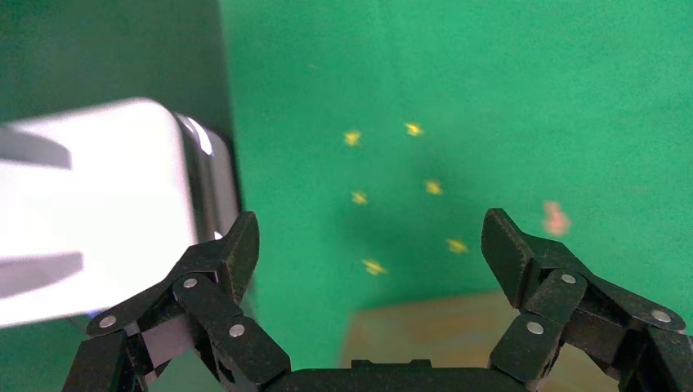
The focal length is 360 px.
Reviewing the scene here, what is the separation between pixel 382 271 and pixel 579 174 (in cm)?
21.9

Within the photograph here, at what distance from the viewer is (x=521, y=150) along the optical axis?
0.359m

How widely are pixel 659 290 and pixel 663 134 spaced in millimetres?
149

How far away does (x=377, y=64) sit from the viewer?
386mm

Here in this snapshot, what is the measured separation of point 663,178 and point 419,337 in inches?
11.07

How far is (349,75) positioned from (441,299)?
0.845 feet

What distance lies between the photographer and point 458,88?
37.2 cm

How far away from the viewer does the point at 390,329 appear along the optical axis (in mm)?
368

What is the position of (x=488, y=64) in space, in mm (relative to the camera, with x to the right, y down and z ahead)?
(145, -140, 368)

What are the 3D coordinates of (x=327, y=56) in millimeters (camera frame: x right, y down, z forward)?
(-24, -159, 396)

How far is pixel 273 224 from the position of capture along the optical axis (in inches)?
15.66

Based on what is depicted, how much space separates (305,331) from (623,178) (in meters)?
0.357

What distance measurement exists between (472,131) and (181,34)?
36.0 cm

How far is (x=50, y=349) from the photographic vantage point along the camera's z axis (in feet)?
1.454

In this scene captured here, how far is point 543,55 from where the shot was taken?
360 mm

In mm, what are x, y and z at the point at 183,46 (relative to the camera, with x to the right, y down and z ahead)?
(-199, -185, 427)

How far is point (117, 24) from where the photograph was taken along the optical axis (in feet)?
1.455

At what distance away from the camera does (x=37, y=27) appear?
466mm
